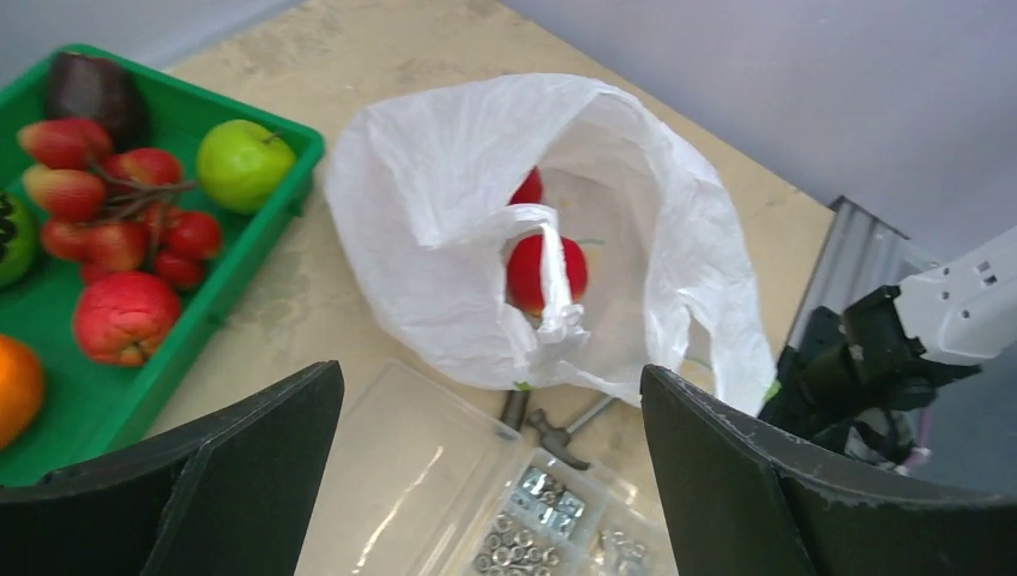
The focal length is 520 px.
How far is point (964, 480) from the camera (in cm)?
50.1
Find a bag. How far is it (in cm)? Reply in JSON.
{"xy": [439, 149], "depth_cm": 30.7}
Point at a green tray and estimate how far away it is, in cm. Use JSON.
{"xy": [103, 399], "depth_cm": 37.5}
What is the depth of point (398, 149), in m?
0.330
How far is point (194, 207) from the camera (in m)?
0.467
